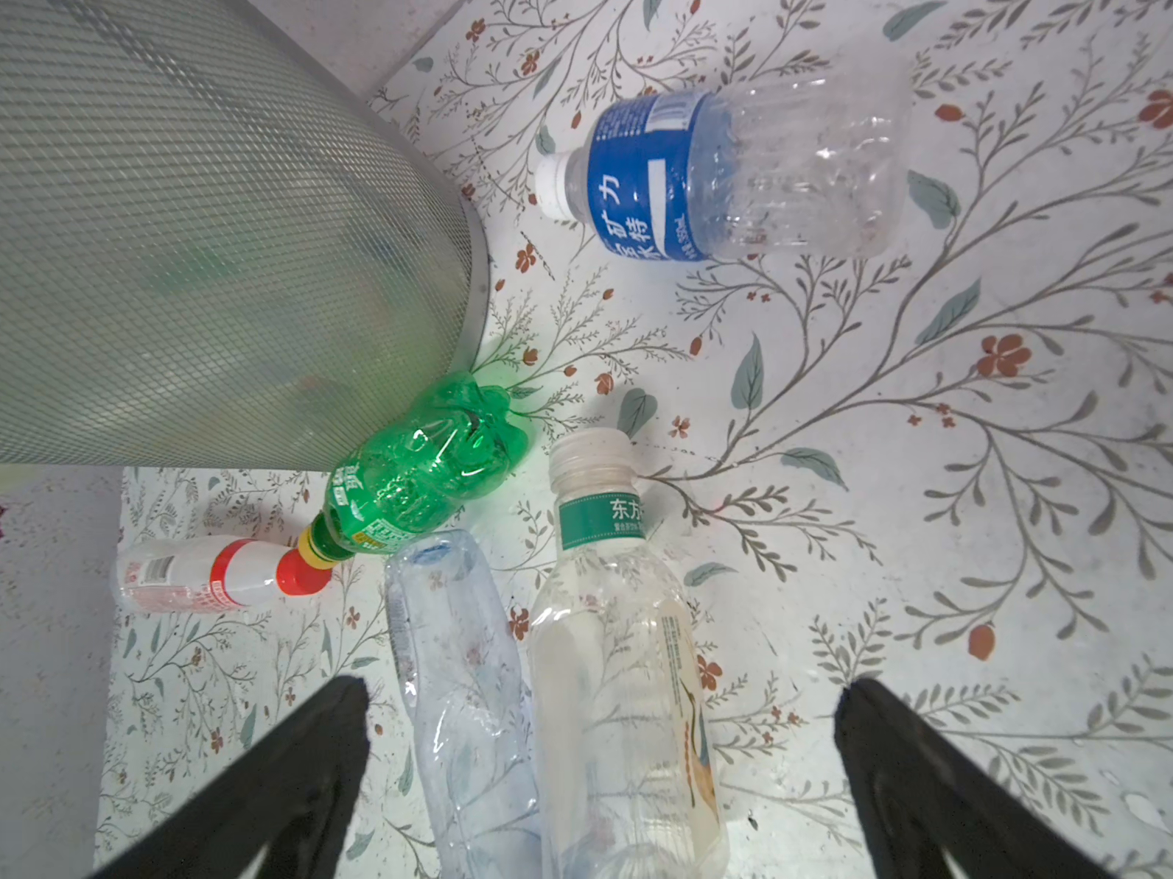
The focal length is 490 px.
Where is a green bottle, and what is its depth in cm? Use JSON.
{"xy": [437, 460], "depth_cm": 25.5}
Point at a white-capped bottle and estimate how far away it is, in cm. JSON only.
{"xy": [623, 754], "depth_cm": 17.4}
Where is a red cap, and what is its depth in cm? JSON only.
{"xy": [299, 579], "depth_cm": 34.1}
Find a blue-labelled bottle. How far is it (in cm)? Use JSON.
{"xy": [667, 163], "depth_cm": 19.4}
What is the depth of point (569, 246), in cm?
29.3
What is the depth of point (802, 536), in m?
0.205
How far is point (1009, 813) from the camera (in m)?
0.063
